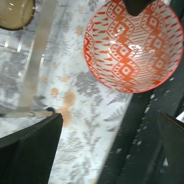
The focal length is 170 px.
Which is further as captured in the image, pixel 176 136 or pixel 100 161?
pixel 100 161

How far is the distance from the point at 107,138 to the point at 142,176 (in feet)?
0.287

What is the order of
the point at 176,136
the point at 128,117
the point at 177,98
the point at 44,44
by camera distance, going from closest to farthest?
the point at 176,136 → the point at 177,98 → the point at 128,117 → the point at 44,44

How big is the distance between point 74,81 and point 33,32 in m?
0.165

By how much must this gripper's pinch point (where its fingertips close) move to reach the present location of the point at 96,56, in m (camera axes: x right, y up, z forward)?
(-0.011, 0.067, 0.071)

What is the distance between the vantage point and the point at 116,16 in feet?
0.686

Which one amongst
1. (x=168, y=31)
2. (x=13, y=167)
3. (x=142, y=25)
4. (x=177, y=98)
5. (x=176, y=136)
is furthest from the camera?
(x=177, y=98)

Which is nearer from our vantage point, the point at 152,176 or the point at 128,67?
the point at 128,67

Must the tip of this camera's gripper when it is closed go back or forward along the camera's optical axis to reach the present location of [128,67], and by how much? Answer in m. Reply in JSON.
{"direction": "forward", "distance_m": 0.084}

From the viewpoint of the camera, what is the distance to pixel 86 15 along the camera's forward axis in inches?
13.62

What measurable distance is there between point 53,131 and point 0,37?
41.3 centimetres

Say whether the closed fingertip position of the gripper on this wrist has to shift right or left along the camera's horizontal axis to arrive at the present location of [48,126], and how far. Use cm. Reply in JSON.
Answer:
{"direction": "left", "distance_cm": 4.7}

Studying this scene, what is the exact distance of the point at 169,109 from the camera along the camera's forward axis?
259 mm

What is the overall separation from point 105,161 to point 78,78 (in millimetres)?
170

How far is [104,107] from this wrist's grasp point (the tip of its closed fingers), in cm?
16.4

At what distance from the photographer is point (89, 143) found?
1.045 ft

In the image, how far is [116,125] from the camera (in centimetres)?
29.8

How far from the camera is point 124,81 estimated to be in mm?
219

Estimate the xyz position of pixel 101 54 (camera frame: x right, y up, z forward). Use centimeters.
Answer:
(1.3, 5.1, 22.5)

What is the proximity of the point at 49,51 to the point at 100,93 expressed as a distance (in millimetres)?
157

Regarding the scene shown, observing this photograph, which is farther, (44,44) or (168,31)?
(44,44)

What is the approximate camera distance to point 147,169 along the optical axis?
267 millimetres

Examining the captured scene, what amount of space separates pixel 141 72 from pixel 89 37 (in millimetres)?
84

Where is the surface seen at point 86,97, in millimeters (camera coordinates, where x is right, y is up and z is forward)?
(-10, -10, 329)

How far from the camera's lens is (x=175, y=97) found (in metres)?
0.256

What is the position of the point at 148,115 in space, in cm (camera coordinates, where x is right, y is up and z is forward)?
(9.7, -4.0, 27.4)

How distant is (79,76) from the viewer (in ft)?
1.118
